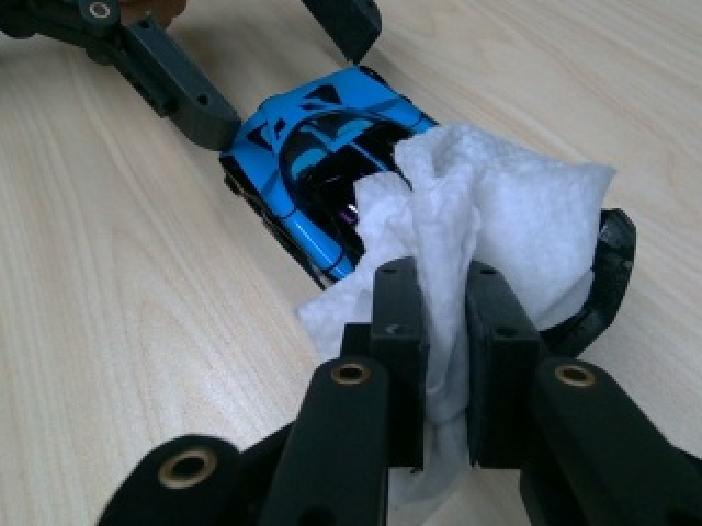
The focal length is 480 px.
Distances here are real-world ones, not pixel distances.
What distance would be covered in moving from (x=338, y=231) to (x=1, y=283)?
14.0 cm

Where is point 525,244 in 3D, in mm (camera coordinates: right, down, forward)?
(36, -4, 95)

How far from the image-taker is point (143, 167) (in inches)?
8.34

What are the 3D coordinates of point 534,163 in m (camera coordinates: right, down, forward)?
(0.041, -0.022, 0.104)

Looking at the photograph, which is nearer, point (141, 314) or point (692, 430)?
point (692, 430)

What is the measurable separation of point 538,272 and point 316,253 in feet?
0.21

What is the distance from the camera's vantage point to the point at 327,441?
0.181ft

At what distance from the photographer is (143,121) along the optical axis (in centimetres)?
23.0

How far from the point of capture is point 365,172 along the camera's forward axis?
0.15 m

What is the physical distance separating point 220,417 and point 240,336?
0.085 ft

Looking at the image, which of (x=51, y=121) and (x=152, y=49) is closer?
(x=152, y=49)

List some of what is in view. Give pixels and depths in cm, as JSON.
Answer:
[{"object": "white tissue", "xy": [503, 207], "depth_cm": 9.7}]

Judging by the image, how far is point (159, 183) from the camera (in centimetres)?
20.5

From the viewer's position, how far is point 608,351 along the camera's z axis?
13.1 cm

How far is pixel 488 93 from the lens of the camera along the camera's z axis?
0.20m

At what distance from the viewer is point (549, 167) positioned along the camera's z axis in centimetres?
10.1

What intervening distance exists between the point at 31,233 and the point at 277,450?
0.18m

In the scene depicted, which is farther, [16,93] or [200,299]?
[16,93]
